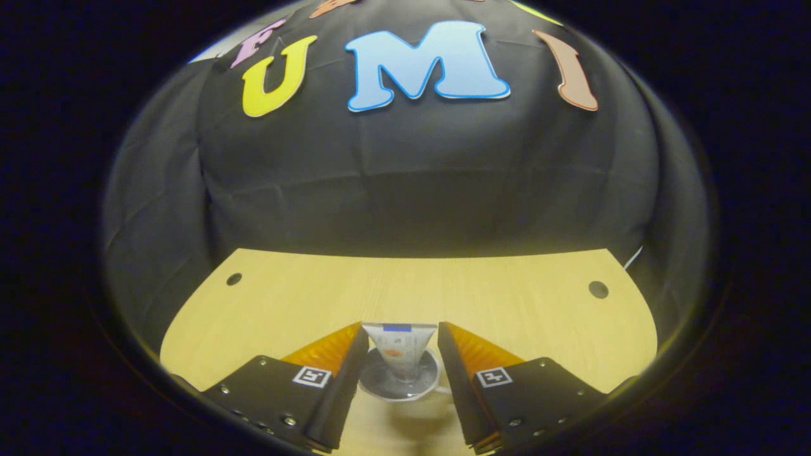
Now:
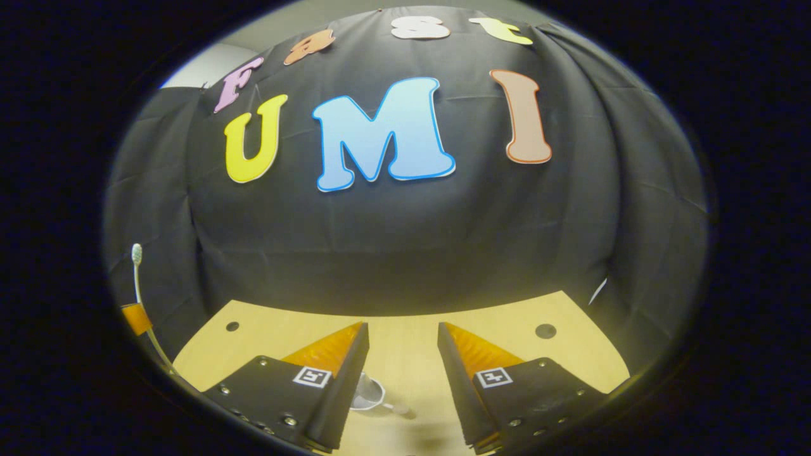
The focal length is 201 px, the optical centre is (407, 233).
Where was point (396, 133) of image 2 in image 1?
[443, 58]
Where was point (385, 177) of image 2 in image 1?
[431, 94]
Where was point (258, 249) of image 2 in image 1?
[272, 185]
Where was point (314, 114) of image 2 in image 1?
[347, 46]
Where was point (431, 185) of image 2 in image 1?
[483, 106]
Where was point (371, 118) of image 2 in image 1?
[414, 46]
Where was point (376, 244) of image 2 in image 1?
[416, 169]
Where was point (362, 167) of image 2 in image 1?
[404, 86]
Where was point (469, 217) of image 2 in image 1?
[523, 147]
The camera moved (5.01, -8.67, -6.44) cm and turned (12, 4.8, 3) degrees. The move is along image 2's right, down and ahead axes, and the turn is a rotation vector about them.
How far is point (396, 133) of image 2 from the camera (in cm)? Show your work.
In image 1: (443, 58)
Lens distortion: too large to triangulate
Estimated depth ≈ 37.9 cm
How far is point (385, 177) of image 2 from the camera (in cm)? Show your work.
In image 1: (431, 94)
Lens distortion: too large to triangulate
Estimated depth ≈ 40.5 cm
